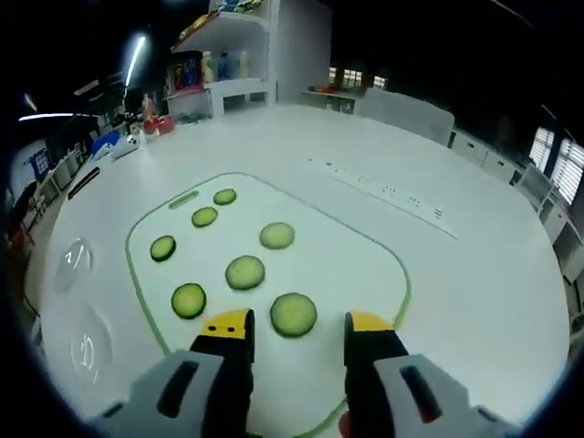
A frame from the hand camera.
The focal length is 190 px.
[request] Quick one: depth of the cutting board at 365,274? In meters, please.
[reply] Roughly 0.153 m
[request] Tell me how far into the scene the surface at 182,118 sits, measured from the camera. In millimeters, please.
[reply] Roughly 636 mm
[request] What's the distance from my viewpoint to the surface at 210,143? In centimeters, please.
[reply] Roughly 40.7 cm
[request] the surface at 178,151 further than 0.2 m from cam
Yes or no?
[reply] Yes
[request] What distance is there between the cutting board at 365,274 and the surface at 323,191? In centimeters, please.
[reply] Roughly 13.5 cm
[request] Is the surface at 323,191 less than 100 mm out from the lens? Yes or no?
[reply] No
